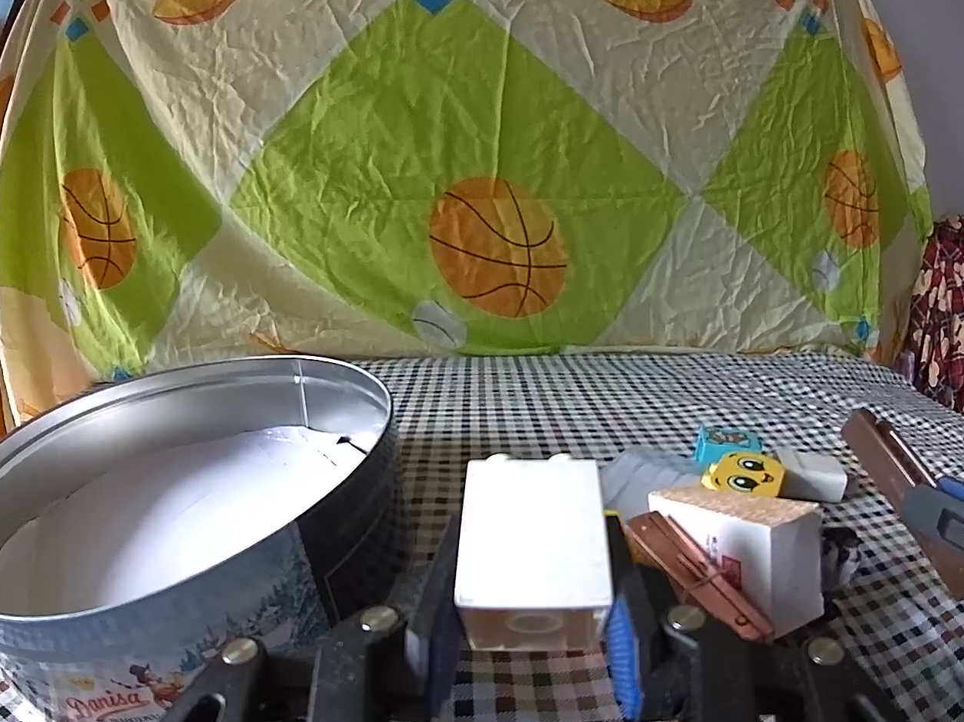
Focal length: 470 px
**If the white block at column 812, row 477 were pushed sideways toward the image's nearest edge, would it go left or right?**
right

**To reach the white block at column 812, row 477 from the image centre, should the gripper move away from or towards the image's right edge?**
towards

